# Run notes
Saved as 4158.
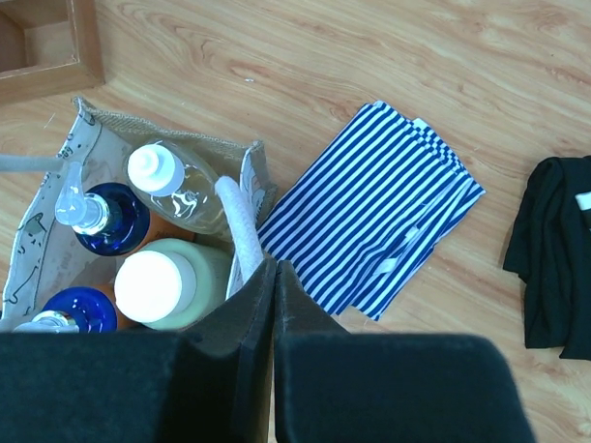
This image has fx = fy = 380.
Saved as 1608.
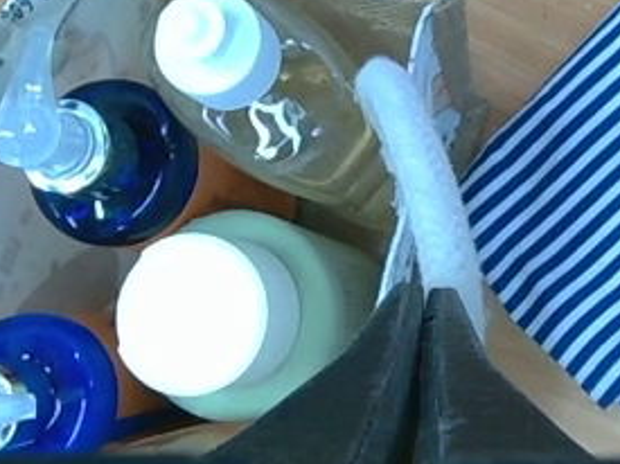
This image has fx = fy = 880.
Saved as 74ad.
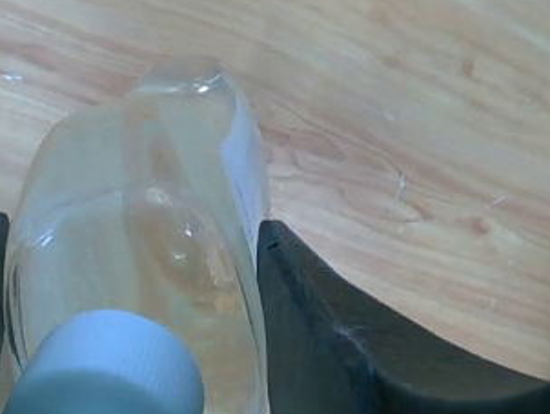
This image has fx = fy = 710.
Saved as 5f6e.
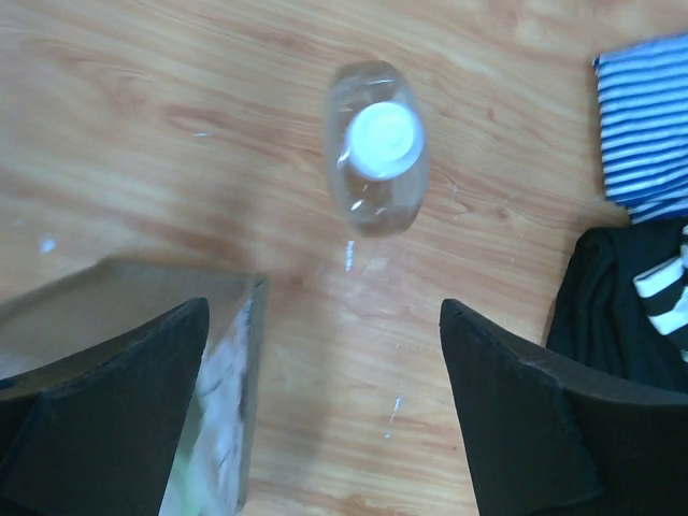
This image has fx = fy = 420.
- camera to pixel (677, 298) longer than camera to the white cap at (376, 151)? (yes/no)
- yes
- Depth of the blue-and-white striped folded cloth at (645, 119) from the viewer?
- about 33.0 cm
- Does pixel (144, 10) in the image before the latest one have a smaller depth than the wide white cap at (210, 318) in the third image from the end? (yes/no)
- no
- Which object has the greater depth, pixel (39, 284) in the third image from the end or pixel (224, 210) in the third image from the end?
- pixel (39, 284) in the third image from the end
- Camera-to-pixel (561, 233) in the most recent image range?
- about 36.2 cm
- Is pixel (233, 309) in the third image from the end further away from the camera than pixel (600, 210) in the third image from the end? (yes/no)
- no
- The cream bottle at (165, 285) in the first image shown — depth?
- about 24.7 cm
